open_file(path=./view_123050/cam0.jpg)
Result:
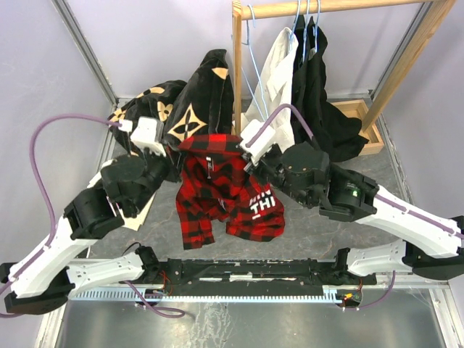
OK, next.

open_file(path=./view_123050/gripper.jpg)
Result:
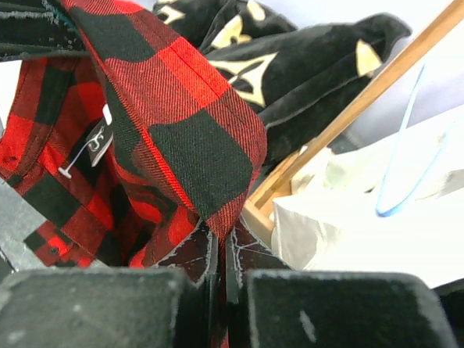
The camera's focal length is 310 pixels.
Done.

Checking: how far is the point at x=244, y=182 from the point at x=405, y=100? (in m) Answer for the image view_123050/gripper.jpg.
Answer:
0.624
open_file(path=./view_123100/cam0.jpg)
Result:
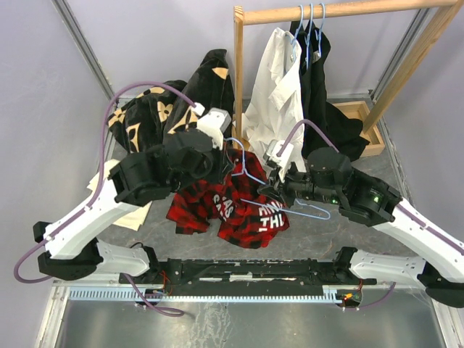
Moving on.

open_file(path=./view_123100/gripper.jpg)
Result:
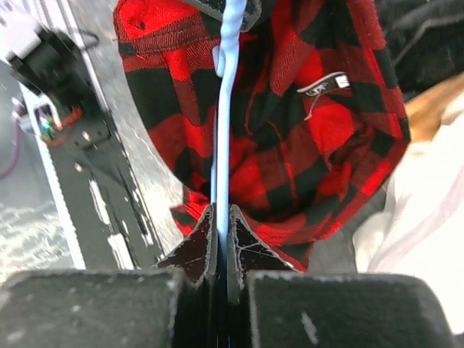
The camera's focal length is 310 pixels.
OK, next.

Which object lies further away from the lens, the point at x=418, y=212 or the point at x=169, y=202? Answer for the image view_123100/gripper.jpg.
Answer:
point at x=169, y=202
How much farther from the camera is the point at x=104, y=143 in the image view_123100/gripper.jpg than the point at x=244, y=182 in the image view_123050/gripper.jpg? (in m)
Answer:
0.378
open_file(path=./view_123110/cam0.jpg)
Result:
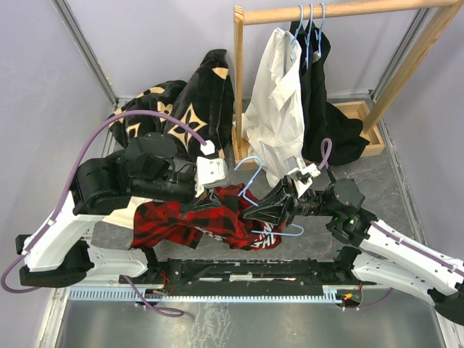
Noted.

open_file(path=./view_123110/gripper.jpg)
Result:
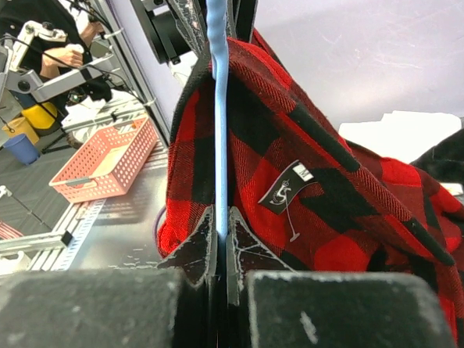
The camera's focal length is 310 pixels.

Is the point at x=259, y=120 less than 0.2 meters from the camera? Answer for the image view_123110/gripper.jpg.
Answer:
yes
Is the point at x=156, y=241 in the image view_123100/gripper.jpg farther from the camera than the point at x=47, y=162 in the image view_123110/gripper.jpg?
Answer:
no
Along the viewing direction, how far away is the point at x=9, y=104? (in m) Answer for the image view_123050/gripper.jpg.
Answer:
0.544
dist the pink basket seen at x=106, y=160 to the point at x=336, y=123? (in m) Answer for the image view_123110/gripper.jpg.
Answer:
0.706
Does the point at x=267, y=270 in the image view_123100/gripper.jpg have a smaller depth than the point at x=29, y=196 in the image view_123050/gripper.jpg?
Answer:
yes
